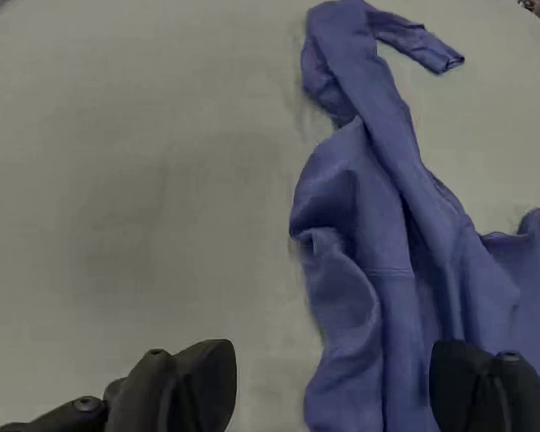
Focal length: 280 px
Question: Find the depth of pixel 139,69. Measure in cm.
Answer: 20.2

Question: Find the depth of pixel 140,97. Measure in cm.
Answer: 18.7

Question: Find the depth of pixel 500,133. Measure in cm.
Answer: 19.1

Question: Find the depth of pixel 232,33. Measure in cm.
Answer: 22.7

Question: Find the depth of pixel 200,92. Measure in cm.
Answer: 18.8

